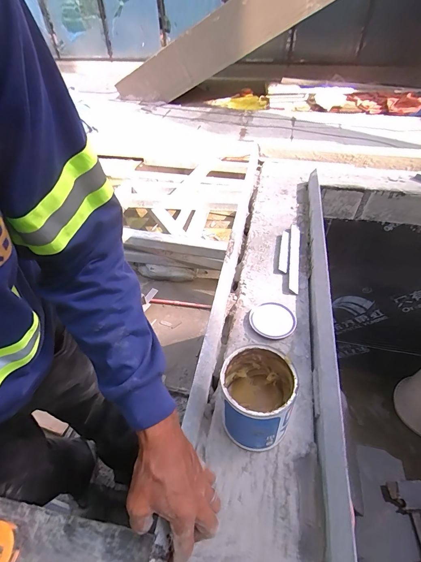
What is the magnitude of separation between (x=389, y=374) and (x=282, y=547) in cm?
156.9

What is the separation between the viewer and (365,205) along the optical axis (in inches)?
41.28

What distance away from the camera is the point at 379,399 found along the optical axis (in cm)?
167.5

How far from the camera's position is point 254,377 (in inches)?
18.84

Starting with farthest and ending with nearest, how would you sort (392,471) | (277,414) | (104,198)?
(392,471) > (277,414) > (104,198)

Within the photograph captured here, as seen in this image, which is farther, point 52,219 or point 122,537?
point 122,537

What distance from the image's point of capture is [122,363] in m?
0.339

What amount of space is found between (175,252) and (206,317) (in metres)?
0.497

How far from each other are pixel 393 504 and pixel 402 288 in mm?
933

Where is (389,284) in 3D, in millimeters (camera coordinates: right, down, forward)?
(760, 15, 1273)

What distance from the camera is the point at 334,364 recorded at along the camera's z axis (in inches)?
19.07

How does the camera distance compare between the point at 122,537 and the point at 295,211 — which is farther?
the point at 295,211

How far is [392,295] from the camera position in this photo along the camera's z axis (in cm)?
131.1

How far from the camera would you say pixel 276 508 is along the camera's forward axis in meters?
0.392

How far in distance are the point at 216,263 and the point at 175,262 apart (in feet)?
1.248

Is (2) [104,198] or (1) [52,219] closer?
(1) [52,219]

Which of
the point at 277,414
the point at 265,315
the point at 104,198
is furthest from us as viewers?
the point at 265,315

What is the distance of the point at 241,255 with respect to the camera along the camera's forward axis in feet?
2.570

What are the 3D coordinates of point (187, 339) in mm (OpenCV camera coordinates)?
(-146, 380, 1951)

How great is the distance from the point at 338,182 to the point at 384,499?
4.506 ft

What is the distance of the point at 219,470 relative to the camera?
0.429m

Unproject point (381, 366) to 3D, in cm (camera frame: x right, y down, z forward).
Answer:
(94.6, 47.2, 166.1)

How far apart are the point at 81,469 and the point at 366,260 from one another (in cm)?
121.8
